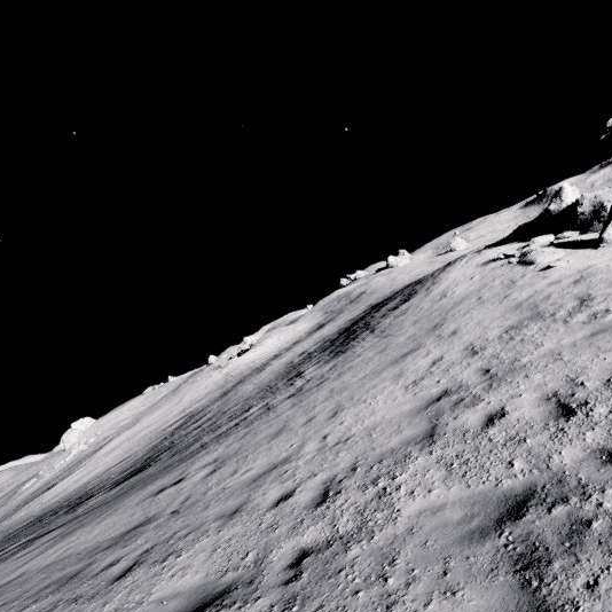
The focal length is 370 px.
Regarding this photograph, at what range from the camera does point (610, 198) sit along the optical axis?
1748 centimetres

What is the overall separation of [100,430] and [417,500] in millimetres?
54766

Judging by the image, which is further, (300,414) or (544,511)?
(300,414)

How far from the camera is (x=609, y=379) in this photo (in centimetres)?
588

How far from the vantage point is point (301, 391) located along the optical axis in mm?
15432

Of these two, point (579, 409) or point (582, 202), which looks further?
point (582, 202)

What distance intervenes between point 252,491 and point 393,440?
3273mm

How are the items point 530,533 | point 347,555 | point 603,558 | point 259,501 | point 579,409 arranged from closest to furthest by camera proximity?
point 603,558 → point 530,533 → point 347,555 → point 579,409 → point 259,501

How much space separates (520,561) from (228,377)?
3947 centimetres

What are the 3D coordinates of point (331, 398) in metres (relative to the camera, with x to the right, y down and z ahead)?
(0.85, 3.10, 11.98)

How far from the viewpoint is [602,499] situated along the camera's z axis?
3655mm

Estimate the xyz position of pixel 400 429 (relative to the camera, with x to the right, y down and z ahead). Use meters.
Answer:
(1.96, 2.59, 7.48)

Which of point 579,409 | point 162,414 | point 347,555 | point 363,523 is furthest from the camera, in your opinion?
point 162,414

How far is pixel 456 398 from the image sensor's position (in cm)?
772

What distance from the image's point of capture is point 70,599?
659 centimetres

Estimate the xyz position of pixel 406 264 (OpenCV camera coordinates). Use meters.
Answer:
(20.23, -8.12, 74.48)

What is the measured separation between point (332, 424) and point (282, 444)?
1.65 meters

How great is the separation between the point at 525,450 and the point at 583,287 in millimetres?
7685

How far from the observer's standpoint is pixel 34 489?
4013 centimetres

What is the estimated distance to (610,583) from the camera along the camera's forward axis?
8.96 ft

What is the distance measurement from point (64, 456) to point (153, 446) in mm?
29487

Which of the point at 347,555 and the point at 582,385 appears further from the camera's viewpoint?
the point at 582,385

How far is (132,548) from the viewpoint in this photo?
781 centimetres
